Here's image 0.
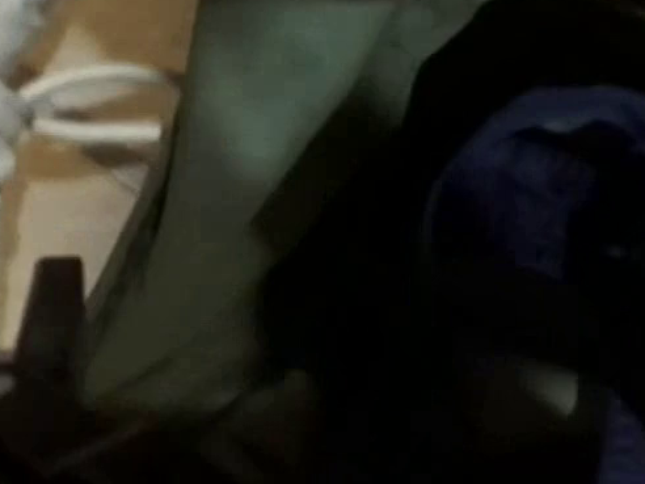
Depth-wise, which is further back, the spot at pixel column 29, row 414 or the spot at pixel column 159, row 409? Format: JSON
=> {"answer": "spot at pixel column 159, row 409"}
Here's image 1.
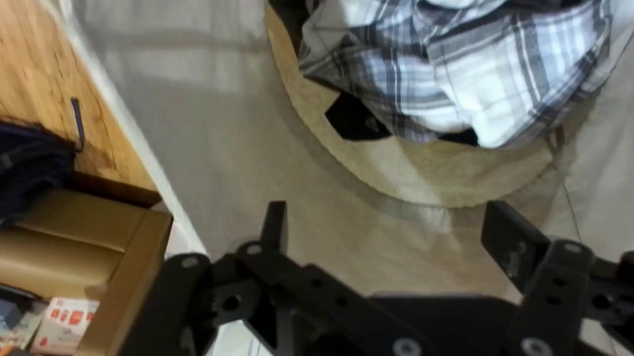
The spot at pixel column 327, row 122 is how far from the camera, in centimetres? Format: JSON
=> {"answer_cm": 45.0}
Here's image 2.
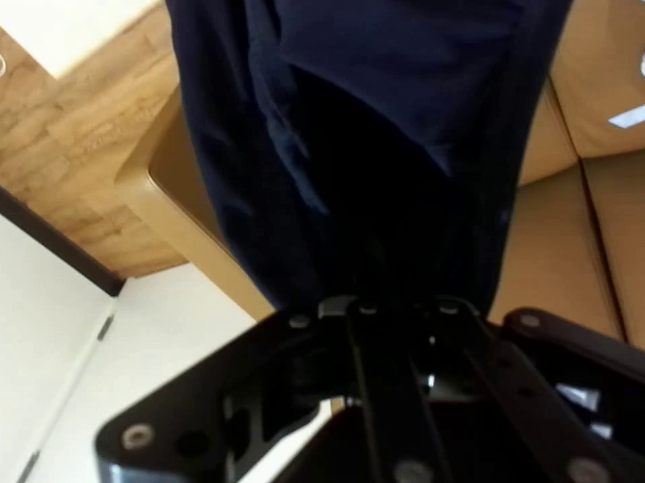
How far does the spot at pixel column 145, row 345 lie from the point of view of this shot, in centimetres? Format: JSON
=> {"answer_cm": 191.0}
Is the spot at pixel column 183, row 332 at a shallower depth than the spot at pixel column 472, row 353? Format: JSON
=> {"answer": false}
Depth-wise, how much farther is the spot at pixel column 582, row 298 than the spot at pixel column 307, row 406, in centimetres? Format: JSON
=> {"answer_cm": 77.6}
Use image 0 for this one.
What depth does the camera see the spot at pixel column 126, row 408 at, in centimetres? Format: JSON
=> {"answer_cm": 21.3}
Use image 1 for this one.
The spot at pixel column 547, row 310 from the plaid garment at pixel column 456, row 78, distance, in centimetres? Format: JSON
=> {"answer_cm": 22.3}
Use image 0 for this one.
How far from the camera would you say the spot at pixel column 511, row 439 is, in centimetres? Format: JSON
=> {"answer_cm": 23.5}
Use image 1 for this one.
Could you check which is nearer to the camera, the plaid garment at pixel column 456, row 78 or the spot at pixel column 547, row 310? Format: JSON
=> {"answer": "spot at pixel column 547, row 310"}
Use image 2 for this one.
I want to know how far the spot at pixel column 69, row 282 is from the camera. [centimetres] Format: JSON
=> {"answer_cm": 206.9}
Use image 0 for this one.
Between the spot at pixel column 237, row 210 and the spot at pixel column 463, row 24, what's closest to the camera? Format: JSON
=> {"answer": "spot at pixel column 237, row 210"}
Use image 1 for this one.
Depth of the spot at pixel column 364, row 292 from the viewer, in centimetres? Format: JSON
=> {"answer_cm": 34.1}
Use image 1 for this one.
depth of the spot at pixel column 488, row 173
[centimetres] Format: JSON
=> {"answer_cm": 41.5}
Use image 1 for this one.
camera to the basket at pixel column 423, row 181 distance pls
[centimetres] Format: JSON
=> {"answer_cm": 44.8}
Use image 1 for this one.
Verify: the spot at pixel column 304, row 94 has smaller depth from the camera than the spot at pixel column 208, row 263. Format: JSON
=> {"answer": false}
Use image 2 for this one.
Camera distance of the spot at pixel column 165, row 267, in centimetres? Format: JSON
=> {"answer_cm": 218.3}
